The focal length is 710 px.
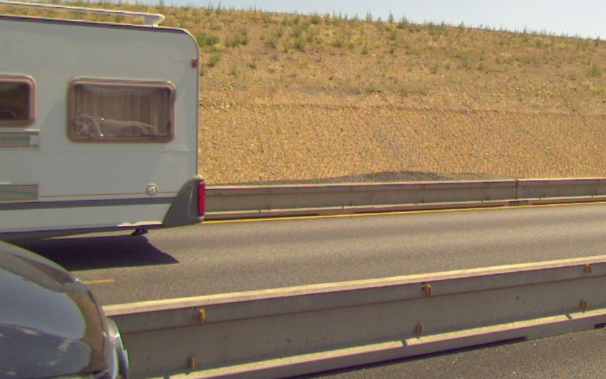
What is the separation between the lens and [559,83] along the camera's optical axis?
5935cm

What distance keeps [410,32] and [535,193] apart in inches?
1896

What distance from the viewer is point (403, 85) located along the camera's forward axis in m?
46.1

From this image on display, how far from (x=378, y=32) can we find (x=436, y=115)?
16489 millimetres

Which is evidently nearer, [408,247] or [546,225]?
[408,247]

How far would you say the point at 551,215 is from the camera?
11323 millimetres

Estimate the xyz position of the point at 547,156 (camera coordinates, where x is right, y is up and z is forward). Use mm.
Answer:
(15664, 1947, 43202)

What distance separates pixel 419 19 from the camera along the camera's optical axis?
63.4 metres

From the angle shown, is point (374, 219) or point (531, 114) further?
point (531, 114)

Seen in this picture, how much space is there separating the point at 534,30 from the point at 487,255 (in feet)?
219

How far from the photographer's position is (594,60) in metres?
64.9

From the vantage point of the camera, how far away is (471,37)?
62368 millimetres

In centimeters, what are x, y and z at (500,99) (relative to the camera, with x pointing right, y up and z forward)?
(1414, 604, 4850)

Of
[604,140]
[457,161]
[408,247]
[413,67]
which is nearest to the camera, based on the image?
[408,247]

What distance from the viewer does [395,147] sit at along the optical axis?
3973 cm

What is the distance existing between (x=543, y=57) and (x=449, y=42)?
9.92 m

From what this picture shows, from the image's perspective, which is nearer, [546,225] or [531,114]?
[546,225]

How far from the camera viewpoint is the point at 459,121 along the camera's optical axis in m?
44.3

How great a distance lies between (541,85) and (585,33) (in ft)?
82.6

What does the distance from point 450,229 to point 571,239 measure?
5.68 feet

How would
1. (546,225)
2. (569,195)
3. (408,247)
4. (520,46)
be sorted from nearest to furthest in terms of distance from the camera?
(408,247) < (546,225) < (569,195) < (520,46)

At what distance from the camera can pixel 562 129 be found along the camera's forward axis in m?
46.7

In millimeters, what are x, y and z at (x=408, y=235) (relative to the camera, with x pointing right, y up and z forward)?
(1461, -593, 9496)
